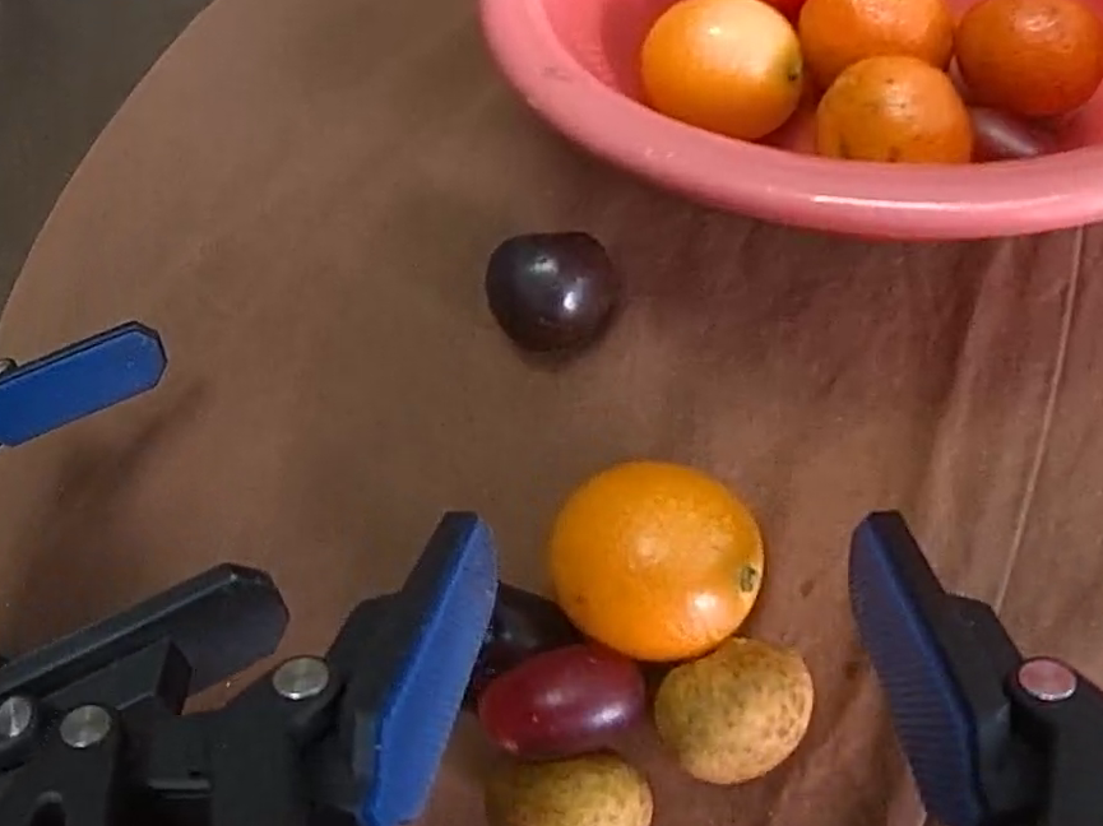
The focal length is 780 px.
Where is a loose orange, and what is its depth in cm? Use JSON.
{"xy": [657, 562], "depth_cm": 12.1}
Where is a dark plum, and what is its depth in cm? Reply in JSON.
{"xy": [554, 289], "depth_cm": 16.7}
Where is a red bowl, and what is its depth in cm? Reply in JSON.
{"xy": [920, 209], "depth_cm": 11.0}
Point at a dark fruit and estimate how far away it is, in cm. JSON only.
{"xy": [519, 623], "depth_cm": 13.1}
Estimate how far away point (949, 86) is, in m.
0.15
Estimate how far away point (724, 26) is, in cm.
17.0
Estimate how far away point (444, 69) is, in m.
0.24
